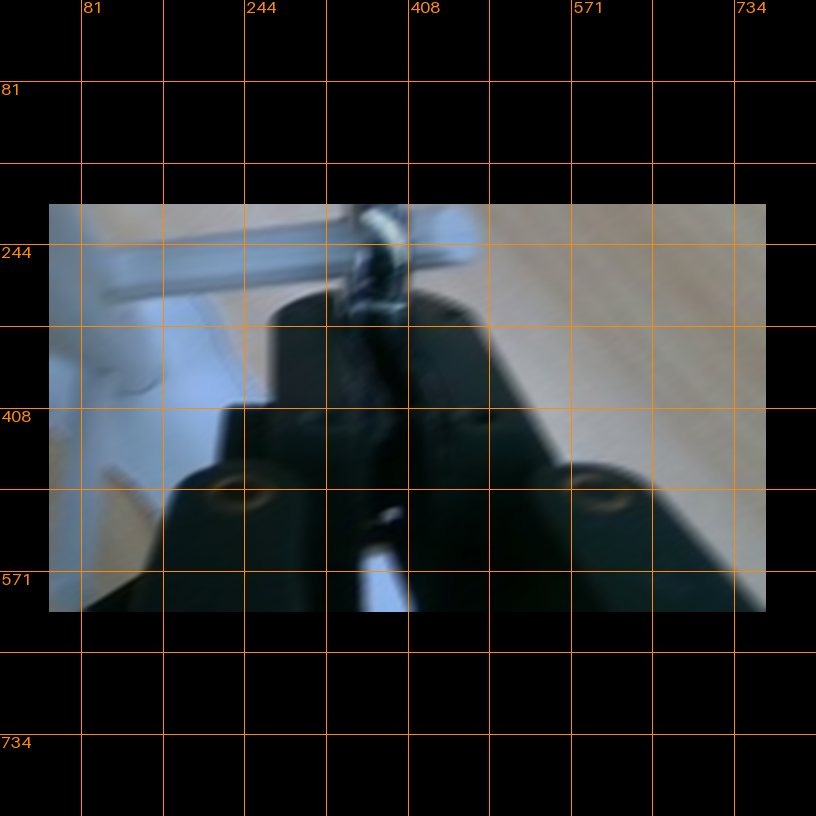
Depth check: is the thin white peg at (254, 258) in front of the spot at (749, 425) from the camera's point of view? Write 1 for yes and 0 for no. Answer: 1
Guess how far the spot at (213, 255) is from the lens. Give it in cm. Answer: The spot at (213, 255) sits about 10.3 cm away.
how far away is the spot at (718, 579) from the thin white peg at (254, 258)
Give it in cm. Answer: It's about 6.4 cm.
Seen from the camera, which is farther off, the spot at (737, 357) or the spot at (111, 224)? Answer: It's the spot at (737, 357).
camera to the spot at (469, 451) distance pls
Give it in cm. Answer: Roughly 8.0 cm.
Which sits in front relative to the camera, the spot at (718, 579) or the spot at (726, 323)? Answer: The spot at (718, 579), I think.
